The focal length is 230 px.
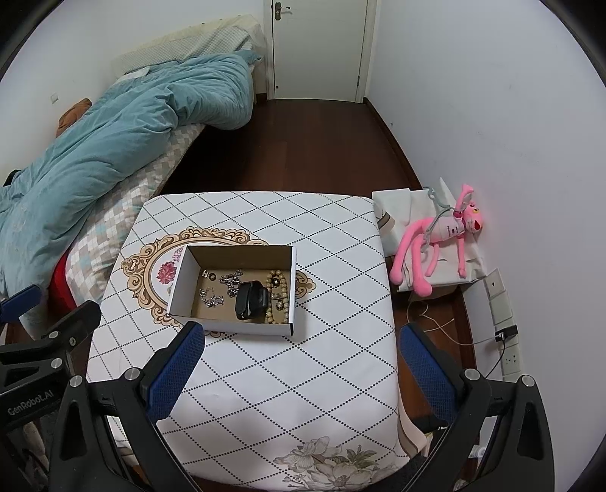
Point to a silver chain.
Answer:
[229,281]

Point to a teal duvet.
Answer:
[114, 140]

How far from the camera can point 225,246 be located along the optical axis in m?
0.351

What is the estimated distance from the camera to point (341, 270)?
0.413 m

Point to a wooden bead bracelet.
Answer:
[278, 299]

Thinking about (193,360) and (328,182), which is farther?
(328,182)

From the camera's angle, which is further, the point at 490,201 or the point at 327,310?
the point at 490,201

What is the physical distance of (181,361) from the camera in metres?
0.082

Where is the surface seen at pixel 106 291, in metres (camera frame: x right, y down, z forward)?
(-0.417, 0.075, 0.368)

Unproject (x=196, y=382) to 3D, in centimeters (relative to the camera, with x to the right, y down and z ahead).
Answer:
(-16.4, 19.5, 30.0)

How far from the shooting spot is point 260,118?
1.657 m

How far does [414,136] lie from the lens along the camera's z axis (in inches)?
43.09

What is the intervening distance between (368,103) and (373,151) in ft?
2.838

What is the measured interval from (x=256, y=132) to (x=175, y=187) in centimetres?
72.8

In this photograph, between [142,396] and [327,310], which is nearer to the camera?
[142,396]

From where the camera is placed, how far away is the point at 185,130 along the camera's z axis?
0.739 meters

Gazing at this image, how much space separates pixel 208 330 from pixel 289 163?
1174 mm

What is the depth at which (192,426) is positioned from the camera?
0.259m

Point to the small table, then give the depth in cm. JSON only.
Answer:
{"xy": [303, 379], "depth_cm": 31.3}

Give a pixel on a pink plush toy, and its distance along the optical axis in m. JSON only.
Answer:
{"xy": [443, 238], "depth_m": 0.725}

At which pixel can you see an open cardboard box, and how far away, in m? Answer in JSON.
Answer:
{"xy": [178, 280], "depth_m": 0.320}

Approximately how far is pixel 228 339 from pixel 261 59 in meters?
2.188

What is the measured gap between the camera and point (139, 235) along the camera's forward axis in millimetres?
448
